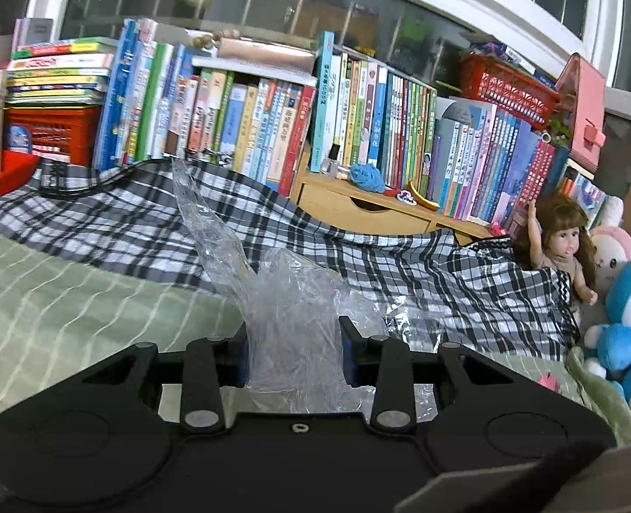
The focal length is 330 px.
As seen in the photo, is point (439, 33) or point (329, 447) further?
point (439, 33)

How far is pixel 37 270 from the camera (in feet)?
0.842

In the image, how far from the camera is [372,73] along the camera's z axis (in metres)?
0.501

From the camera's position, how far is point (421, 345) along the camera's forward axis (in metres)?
0.365

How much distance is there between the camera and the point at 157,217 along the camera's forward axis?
448mm

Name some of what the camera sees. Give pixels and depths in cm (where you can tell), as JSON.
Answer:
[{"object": "crumpled clear plastic bag", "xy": [275, 293]}, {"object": "wooden drawer box", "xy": [362, 209], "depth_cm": 56.3}, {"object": "black-and-white plaid blanket", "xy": [412, 257], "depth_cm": 56.3}, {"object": "doll", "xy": [560, 241], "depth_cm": 47.0}, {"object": "green striped bed cover", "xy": [39, 302], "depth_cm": 22.6}]

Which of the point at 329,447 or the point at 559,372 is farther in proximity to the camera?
the point at 559,372

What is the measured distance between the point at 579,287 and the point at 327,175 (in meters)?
0.534

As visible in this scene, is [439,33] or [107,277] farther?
[439,33]

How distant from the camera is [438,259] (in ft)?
1.911

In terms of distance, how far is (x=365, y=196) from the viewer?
544 mm

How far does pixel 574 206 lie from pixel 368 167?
15.87 inches

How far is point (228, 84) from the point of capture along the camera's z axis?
0.470 metres

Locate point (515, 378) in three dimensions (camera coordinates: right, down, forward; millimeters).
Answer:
(53, 32, 70)

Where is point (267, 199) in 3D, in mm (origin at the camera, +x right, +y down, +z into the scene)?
(-77, -90, 516)

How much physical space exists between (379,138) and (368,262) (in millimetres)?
228

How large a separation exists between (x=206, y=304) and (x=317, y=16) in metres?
0.699

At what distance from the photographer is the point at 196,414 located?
0.198 ft
